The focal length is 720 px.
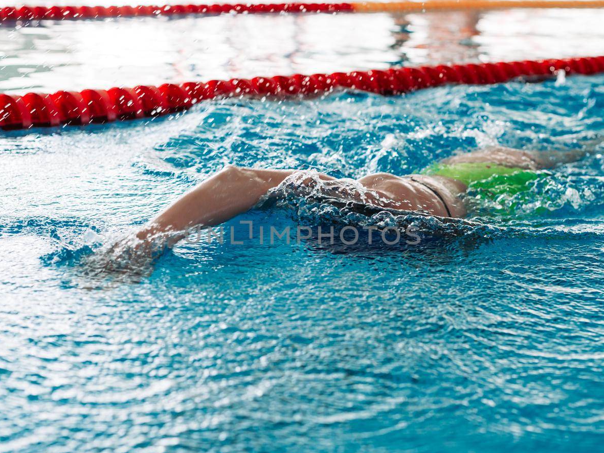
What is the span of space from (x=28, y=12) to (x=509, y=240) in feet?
19.7

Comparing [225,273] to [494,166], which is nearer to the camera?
[225,273]

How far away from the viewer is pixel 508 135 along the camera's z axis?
394cm

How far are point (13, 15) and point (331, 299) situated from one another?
6105 millimetres

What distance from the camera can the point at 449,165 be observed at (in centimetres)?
302

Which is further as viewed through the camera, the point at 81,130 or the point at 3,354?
the point at 81,130

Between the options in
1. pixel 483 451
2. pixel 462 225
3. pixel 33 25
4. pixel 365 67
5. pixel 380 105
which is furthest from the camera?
pixel 33 25

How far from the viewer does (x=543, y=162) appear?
3327 mm

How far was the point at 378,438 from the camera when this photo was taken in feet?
4.88

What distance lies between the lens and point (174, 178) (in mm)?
3022

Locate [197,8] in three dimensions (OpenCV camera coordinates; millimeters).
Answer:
(-1143, -2390, 7938)

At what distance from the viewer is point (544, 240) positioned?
8.35ft

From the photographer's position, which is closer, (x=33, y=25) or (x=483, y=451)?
(x=483, y=451)

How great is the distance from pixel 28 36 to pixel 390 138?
12.8 feet

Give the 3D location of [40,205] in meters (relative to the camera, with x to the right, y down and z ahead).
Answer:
(-0.94, -0.08, 2.61)

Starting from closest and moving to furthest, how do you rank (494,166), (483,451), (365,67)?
1. (483,451)
2. (494,166)
3. (365,67)

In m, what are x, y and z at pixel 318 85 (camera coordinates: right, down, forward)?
(0.11, -0.92, 4.70)

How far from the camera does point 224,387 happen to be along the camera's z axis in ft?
5.25

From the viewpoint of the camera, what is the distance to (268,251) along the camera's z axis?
7.57ft

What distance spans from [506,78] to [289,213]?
11.8 feet

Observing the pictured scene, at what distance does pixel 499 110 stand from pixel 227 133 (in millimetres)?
1890

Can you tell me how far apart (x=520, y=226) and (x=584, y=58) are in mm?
3867

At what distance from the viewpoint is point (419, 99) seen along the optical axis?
4732mm
